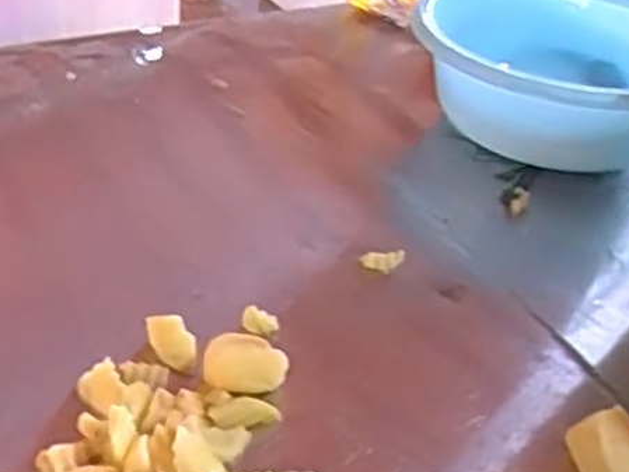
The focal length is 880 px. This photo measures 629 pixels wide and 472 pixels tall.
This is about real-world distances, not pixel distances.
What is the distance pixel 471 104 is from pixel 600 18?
20.3 centimetres

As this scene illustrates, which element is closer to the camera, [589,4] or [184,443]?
[184,443]

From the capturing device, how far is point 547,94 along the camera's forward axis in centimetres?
65.7

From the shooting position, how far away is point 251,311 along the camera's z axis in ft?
1.846

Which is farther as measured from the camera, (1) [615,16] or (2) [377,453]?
(1) [615,16]

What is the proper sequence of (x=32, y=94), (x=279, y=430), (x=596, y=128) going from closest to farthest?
1. (x=279, y=430)
2. (x=596, y=128)
3. (x=32, y=94)

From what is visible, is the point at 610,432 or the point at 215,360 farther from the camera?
the point at 215,360

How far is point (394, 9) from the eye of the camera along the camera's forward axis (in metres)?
0.937

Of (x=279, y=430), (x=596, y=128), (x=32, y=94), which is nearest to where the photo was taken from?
(x=279, y=430)

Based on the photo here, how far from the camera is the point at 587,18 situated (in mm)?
819

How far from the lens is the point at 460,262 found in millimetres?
735

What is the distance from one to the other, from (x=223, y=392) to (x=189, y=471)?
6.6cm

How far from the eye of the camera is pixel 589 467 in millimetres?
468

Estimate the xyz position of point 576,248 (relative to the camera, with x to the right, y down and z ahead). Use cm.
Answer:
(21.0, 1.0, 69.6)

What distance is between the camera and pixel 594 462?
0.467m

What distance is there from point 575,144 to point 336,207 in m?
0.662

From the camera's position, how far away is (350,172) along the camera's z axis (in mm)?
1263

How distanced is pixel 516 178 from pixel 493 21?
20.5 centimetres

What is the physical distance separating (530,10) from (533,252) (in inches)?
10.11

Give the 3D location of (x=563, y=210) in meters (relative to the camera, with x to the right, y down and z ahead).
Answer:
(0.203, -0.021, 0.708)

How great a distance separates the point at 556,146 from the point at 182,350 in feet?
1.127

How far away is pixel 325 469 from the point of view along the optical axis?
1.601ft

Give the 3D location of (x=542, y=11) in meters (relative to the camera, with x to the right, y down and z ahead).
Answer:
(0.215, -0.210, 0.832)
